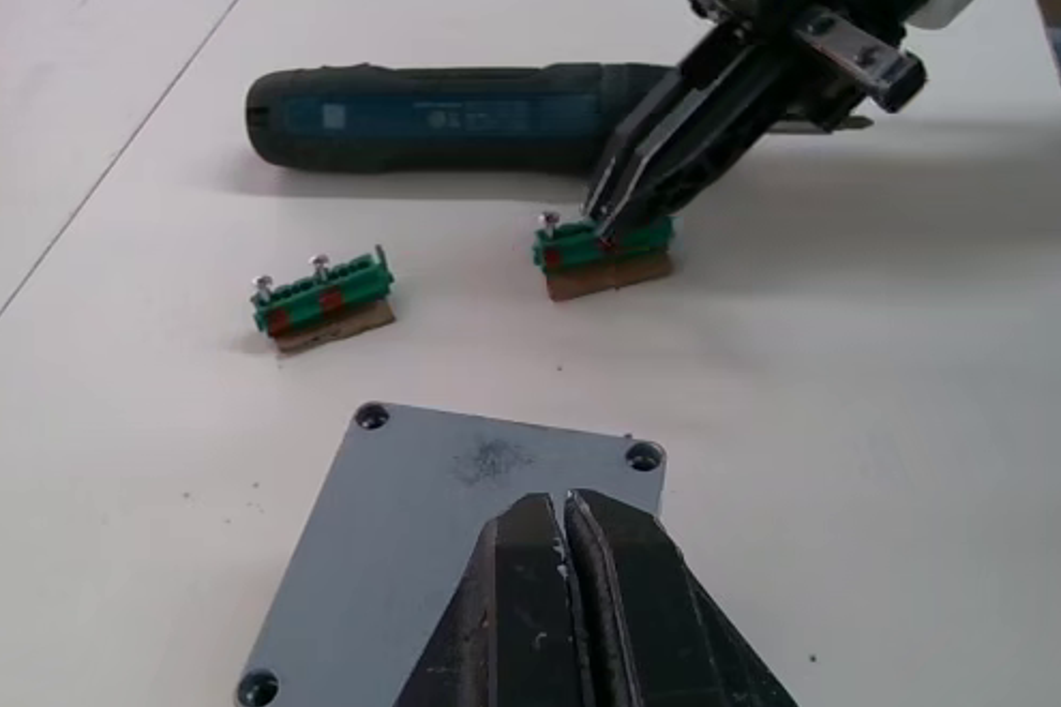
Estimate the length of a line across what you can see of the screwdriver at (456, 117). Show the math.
Actual size ≈ 3.5 cm
Edges: (456, 169), (457, 70)
Size in pixels = sqrt((457 - 456)^2 + (169 - 70)^2) = 99 px
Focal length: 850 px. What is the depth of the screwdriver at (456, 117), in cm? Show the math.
Depth = focal length * actual size / size in pixels = 850 * 3.5 / 99 = 30.1 cm
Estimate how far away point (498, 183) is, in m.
0.330
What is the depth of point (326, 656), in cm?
15.8
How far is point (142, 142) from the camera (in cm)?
37.4
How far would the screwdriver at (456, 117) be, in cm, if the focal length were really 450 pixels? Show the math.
Depth = focal length * actual size / size in pixels = 450 * 3.5 / 99 = 15.9 cm
